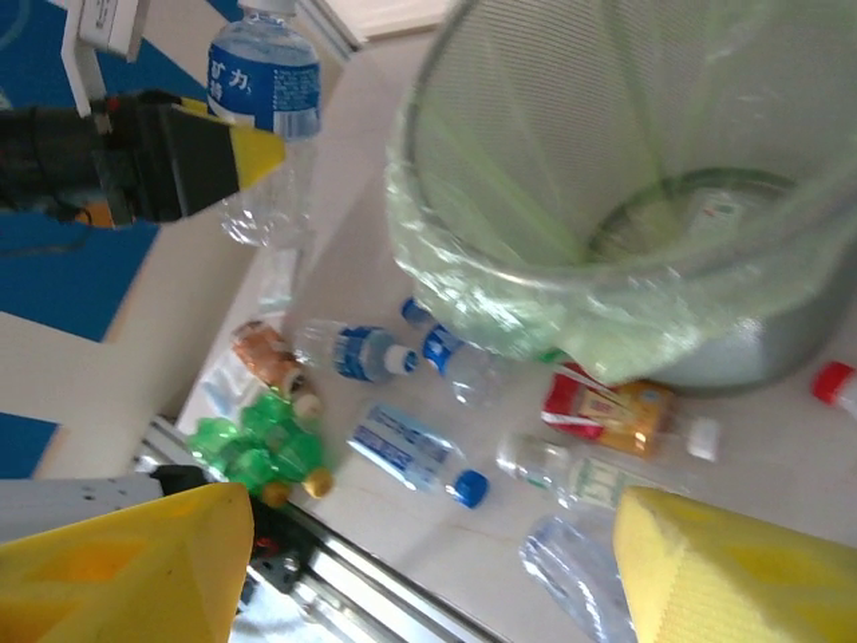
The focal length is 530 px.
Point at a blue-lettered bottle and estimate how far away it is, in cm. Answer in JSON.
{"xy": [364, 354], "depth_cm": 56.8}
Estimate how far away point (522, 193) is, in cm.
41.8
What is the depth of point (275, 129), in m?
0.309
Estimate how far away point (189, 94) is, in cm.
78.3
